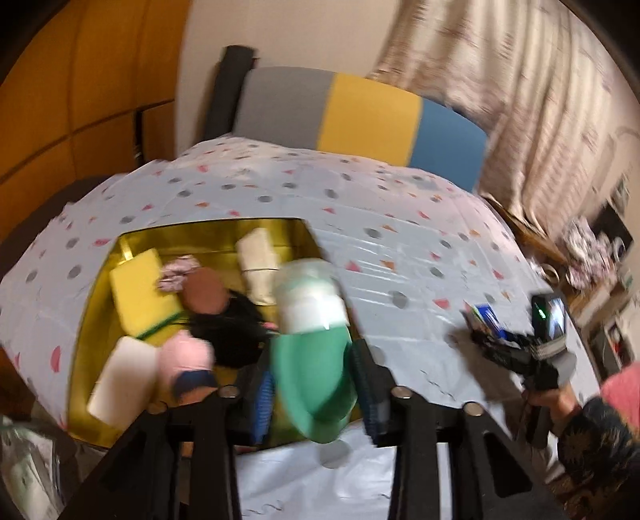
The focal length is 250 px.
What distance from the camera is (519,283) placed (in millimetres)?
464

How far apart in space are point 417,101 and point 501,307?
0.893 m

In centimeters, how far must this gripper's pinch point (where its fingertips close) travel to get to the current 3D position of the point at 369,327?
17.8

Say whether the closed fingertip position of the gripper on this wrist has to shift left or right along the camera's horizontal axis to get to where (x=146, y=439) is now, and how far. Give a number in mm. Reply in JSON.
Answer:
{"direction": "left", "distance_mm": 50}

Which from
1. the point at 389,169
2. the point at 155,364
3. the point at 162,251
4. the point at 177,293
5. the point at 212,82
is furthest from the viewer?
the point at 212,82

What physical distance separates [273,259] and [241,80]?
1.046 metres

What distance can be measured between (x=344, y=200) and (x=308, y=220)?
158 mm

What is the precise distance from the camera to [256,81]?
77.0 centimetres

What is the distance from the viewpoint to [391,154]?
34.99 inches

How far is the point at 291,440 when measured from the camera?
177 millimetres

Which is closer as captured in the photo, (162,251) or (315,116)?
(162,251)

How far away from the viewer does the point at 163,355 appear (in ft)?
0.599

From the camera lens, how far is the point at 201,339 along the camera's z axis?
20.9 centimetres

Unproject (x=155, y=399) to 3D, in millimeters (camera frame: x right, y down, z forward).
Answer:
(-149, 112, 175)

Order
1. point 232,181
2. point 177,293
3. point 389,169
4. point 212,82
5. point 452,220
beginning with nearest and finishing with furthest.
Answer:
1. point 177,293
2. point 232,181
3. point 452,220
4. point 389,169
5. point 212,82

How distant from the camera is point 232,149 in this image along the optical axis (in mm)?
690

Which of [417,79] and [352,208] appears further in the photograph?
[417,79]

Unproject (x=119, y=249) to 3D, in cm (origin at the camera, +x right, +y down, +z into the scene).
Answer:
(-26.7, -4.2, 25.6)

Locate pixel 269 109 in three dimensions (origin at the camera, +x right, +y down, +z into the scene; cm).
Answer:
(-18.7, -70.5, 82.9)

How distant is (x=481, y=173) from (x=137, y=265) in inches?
59.12

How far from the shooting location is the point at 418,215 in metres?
0.590

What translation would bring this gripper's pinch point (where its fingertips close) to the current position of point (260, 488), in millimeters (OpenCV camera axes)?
(-46, 141, 18)

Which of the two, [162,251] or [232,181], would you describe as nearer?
[162,251]

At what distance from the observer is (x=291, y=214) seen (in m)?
0.443

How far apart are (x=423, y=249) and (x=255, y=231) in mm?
333

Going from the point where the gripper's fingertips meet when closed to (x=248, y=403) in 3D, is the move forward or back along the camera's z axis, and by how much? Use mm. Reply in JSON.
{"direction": "back", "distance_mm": 60}

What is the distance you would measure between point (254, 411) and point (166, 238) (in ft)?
1.018
